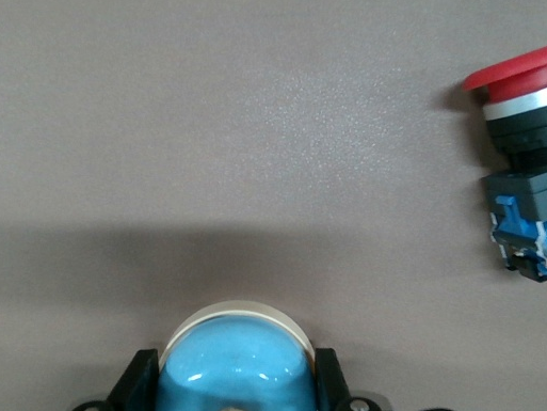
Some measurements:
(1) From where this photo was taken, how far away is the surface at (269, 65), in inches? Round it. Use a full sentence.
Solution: Relative to the camera, the surface at (269, 65) sits at a depth of 6 in.
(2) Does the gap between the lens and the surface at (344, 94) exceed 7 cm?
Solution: yes
